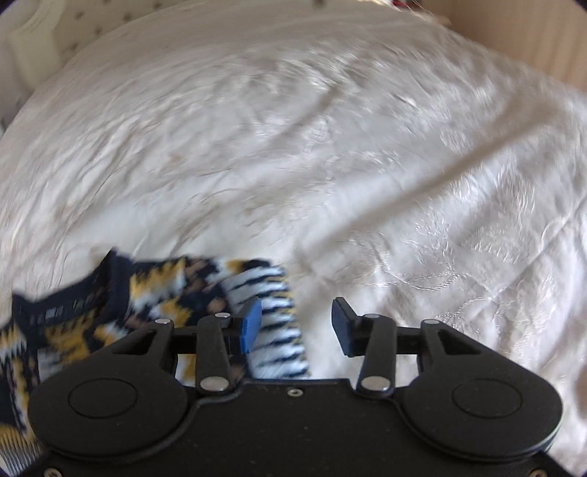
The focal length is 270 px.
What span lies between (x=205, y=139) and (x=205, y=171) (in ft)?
0.228

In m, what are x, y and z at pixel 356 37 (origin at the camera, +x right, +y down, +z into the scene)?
(0.156, -0.522, 0.558)

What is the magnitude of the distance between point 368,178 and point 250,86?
0.985 feet

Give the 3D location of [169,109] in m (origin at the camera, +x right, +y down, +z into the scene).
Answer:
(-0.224, -0.227, 0.406)

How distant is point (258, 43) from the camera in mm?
572

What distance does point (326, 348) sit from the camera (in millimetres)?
192

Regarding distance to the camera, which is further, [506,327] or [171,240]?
[171,240]

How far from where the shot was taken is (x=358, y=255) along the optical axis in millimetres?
230

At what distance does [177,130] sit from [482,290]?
1.403ft

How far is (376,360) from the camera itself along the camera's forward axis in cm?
6.6

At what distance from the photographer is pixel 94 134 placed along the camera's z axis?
405mm

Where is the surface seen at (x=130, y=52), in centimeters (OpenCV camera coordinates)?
(-61.3, -68.4, 69.0)

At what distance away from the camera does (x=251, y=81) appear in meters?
0.438

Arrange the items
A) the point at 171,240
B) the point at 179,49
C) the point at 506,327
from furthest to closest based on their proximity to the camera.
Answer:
the point at 179,49
the point at 171,240
the point at 506,327

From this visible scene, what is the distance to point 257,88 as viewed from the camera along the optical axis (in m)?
0.420

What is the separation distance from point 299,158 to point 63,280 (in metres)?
0.319

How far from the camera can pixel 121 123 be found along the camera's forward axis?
0.407m

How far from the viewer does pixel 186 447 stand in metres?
0.036

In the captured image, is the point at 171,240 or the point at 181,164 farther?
the point at 181,164

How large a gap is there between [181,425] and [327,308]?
0.574 feet

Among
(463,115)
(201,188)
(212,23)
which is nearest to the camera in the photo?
(201,188)

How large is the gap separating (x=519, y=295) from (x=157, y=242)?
1.144 feet

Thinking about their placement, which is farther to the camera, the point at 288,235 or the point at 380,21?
the point at 380,21
